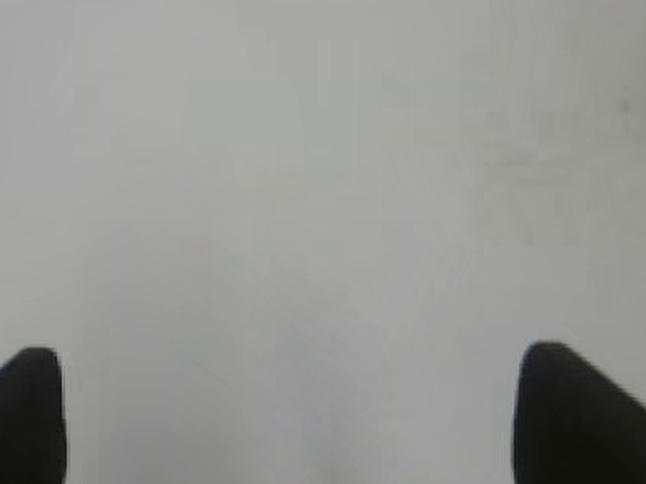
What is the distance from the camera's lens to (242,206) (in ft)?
1.545

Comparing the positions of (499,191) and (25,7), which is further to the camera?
(25,7)

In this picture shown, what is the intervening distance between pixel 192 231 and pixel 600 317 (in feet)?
0.713

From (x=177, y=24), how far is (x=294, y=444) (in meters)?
0.321

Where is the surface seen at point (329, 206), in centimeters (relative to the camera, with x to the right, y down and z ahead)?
(0.4, -2.0, 46.4)

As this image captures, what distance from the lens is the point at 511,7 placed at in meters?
0.543

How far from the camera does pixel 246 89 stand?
20.73 inches

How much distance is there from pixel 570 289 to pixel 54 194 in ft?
0.980

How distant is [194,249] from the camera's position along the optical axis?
1.500ft

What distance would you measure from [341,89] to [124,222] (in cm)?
16.0

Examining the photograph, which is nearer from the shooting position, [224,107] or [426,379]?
[426,379]

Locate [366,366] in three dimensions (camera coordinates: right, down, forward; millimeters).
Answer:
(21, 60, 407)

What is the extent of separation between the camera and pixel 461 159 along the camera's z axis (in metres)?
0.474

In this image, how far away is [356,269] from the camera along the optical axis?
17.29 inches

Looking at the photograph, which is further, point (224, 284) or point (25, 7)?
point (25, 7)

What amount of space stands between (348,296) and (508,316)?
0.079m

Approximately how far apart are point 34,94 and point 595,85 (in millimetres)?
363

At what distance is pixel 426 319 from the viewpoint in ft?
1.371

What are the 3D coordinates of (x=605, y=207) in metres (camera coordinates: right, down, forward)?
(0.148, -0.019, 0.446)

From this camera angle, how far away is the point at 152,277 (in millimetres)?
449

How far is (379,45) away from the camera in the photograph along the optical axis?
0.536 meters
